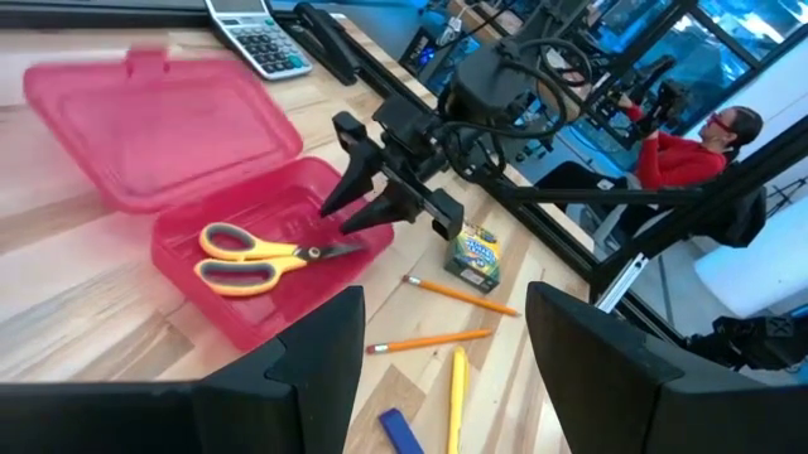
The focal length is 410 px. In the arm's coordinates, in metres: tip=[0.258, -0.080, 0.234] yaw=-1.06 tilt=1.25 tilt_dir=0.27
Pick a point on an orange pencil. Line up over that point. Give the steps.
Orange pencil: pixel (419, 342)
Spot straight below the gripper: below the image
Offset right in the image ≈ 0.170 m
Offset up in the image ≈ 0.168 m
Image right, in the arm's axes = (cos(yaw), sin(yaw)) = (cos(-1.06), sin(-1.06)) = (0.489, -0.872)
Image up, in the arm's axes = (-sin(yaw), cos(yaw)) = (0.872, 0.489)
Move = offset right · image right + offset up · image up = 0.170 · (0.489, -0.872) + 0.168 · (0.872, 0.489) = (0.230, -0.066) m
Goal = tip + move = (0.258, -0.080) + (0.230, -0.066) = (0.488, -0.146) m
Length of the move = √(0.230² + (-0.066)²) = 0.239 m
Lined up before moving (within 0.02 m)? 0.239 ≥ 0.02, so no
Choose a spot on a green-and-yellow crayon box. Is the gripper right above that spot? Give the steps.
Green-and-yellow crayon box: pixel (472, 252)
Spot straight below the gripper: below the image
Offset right in the image ≈ 0.240 m
Offset up in the image ≈ 0.315 m
Image right, in the arm's axes = (cos(yaw), sin(yaw)) = (cos(-1.06), sin(-1.06)) = (0.489, -0.872)
Image up, in the arm's axes = (-sin(yaw), cos(yaw)) = (0.872, 0.489)
Move = offset right · image right + offset up · image up = 0.240 · (0.489, -0.872) + 0.315 · (0.872, 0.489) = (0.392, -0.055) m
Goal = tip + move = (0.258, -0.080) + (0.392, -0.055) = (0.650, -0.135) m
Length of the move = √(0.392² + (-0.055)²) = 0.396 m
Lined up (within 0.02 m)? 0.396 ≥ 0.02, so no
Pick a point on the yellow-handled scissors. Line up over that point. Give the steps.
Yellow-handled scissors: pixel (265, 257)
Spot straight below the gripper: below the image
Offset right in the image ≈ -0.008 m
Offset up in the image ≈ 0.192 m
Image right, in the arm's axes = (cos(yaw), sin(yaw)) = (cos(-1.06), sin(-1.06)) = (0.489, -0.872)
Image up, in the arm's axes = (-sin(yaw), cos(yaw)) = (0.872, 0.489)
Move = offset right · image right + offset up · image up = -0.008 · (0.489, -0.872) + 0.192 · (0.872, 0.489) = (0.164, 0.101) m
Goal = tip + move = (0.258, -0.080) + (0.164, 0.101) = (0.422, 0.021) m
Length of the move = √(0.164² + 0.101²) = 0.193 m
Lined up before moving (within 0.02 m)? 0.193 ≥ 0.02, so no
